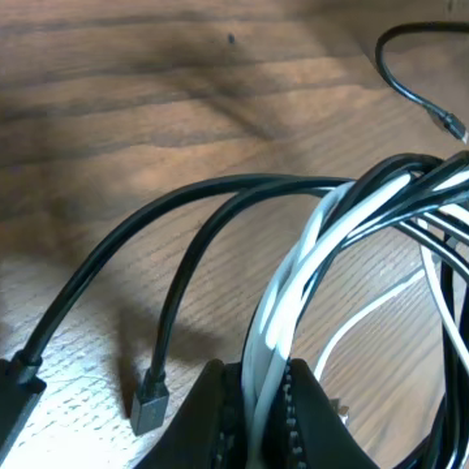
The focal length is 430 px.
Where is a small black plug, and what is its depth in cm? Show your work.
Position in the image: (149, 405)
Endpoints: (142, 433), (156, 380)
Apparent size = sqrt((156 - 142)**2 + (433 - 380)**2) = 55 px
Actual size ~ 2.0 cm
Distance = focal length * actual size / apparent size = 430 * 2.0 / 55 = 15.6 cm
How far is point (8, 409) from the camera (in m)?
0.116
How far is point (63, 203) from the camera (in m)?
0.137
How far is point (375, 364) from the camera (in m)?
0.249
